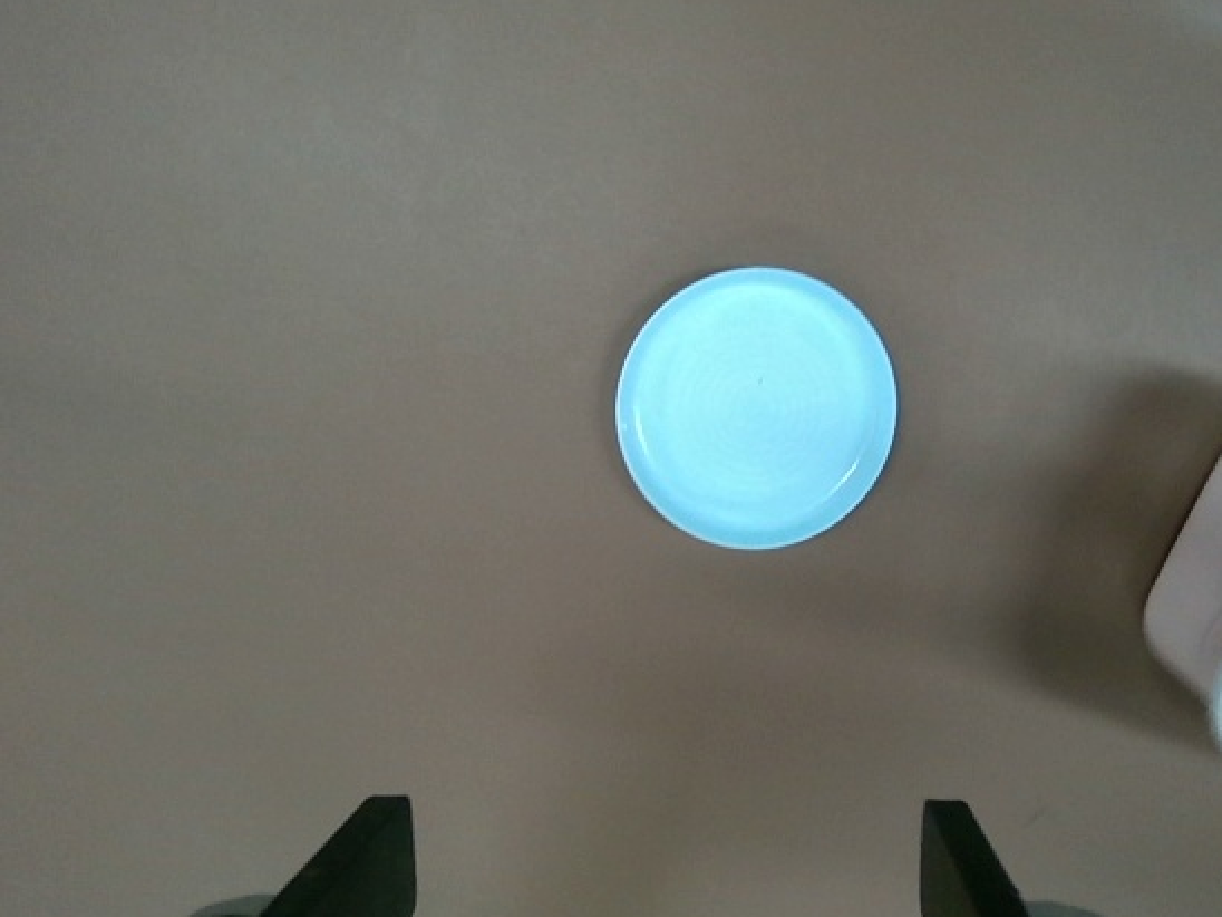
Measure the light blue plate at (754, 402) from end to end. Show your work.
True span ≈ 18.6 cm
Edges: (755, 268), (755, 547)
Apparent span = 547 - 268 = 279 px
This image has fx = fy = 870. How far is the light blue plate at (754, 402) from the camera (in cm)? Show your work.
Depth = focal length × true span / apparent span = 870 × 18.6 / 279 = 58.0 cm
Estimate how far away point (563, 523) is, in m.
0.605
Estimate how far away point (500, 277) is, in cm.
56.1
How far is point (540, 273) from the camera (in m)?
0.562
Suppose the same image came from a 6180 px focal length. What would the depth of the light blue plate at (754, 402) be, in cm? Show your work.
Depth = focal length × true span / apparent span = 6180 × 18.6 / 279 = 412.0 cm
